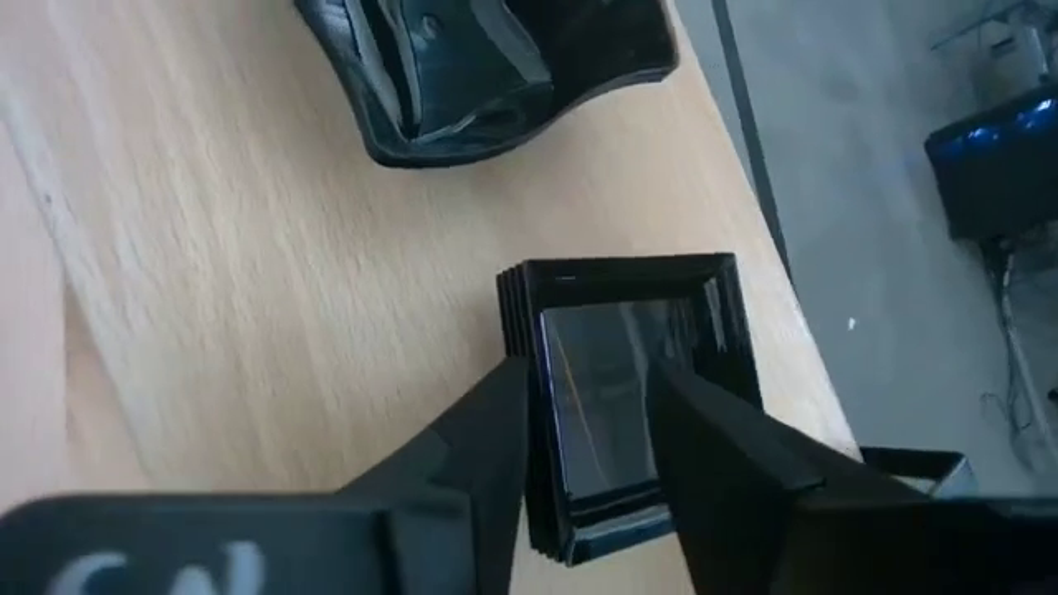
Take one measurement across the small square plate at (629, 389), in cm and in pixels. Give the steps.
Physical size ≈ 6.1 cm
Edges: (617, 258), (654, 537)
Apparent size = √((654 − 617)² + (537 − 258)²) = 281 px
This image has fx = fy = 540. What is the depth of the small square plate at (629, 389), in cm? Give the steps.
Distance = focal length × physical size ÷ apparent size = 540 × 6.1 ÷ 281 = 11.7 cm
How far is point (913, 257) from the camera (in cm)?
220.6
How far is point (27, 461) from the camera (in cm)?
20.5
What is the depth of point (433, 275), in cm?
13.8
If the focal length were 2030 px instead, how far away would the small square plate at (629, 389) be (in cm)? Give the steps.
Distance = focal length × physical size ÷ apparent size = 2030 × 6.1 ÷ 281 = 44.1 cm
